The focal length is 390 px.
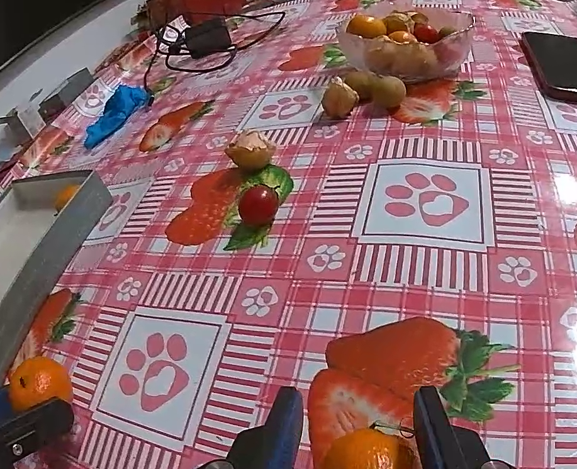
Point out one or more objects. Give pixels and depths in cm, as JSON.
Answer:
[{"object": "phone", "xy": [571, 68], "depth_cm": 26.5}]

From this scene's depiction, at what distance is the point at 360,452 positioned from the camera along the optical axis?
0.292 ft

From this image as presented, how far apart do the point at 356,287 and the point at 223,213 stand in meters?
0.111

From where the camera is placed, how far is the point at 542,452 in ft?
0.341

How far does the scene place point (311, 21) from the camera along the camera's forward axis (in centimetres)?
52.5

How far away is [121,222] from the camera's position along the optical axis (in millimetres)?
287

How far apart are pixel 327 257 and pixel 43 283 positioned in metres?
0.221

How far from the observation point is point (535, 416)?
4.49 inches

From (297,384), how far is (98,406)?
0.116 metres

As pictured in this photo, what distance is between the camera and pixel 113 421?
6.71 inches

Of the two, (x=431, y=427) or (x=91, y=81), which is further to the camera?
(x=91, y=81)

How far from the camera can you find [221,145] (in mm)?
317

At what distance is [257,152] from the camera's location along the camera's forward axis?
0.260 metres

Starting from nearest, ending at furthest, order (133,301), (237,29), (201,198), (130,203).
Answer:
(133,301) < (201,198) < (130,203) < (237,29)

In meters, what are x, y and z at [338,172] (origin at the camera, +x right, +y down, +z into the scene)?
(0.031, -0.040, 0.246)

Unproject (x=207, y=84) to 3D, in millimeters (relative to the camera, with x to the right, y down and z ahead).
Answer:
(-101, -180, 435)

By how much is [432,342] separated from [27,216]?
433mm
